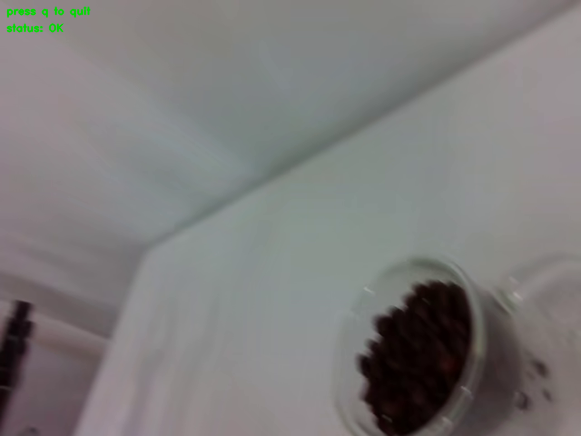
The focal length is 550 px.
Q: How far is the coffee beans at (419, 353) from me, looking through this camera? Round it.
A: about 9 in
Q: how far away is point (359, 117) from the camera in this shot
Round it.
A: about 20 in
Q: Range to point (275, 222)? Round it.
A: about 22 in
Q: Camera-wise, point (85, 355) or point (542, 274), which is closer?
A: point (542, 274)
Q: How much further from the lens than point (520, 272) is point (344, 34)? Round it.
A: about 6 in
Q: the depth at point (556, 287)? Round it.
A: about 10 in
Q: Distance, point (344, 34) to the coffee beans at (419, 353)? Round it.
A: about 11 in
